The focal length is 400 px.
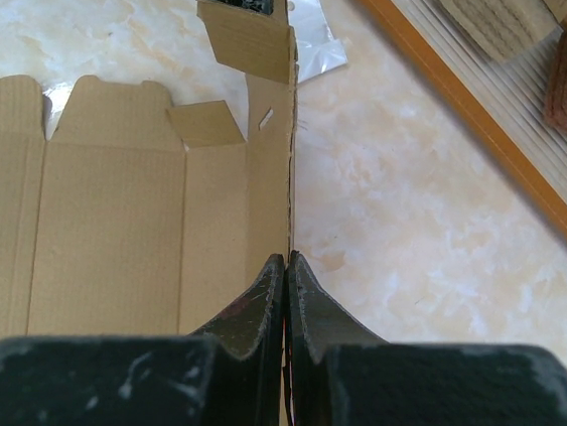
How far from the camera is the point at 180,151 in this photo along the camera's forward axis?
0.282m

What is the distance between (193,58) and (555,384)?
12.26 inches

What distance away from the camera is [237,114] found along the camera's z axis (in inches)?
11.87

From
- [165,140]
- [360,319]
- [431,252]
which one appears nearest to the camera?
[165,140]

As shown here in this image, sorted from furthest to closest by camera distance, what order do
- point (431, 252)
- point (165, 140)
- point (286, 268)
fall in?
point (431, 252)
point (165, 140)
point (286, 268)

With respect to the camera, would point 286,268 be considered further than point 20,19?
No

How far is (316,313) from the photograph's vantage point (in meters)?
0.090

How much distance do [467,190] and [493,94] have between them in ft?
0.328

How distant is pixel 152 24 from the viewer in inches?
11.61

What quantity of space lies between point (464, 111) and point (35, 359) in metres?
0.354

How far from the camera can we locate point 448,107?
0.351 meters

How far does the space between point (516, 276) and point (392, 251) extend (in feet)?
0.415

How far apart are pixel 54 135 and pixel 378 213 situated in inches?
9.51

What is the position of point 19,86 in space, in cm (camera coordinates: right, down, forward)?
(-17.6, -8.5, 26.6)

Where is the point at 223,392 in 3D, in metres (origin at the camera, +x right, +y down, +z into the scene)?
(-0.005, 0.015, 0.034)

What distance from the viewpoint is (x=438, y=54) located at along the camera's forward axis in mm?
328

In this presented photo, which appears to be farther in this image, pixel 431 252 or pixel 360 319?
pixel 431 252

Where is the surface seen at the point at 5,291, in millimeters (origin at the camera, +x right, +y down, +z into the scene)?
(-170, 48, 246)

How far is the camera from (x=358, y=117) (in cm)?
32.7

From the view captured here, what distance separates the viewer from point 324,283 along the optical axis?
0.301 metres

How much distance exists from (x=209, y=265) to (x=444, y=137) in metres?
0.232

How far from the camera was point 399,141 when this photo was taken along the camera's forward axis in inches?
13.14

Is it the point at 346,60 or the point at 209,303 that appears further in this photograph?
the point at 346,60
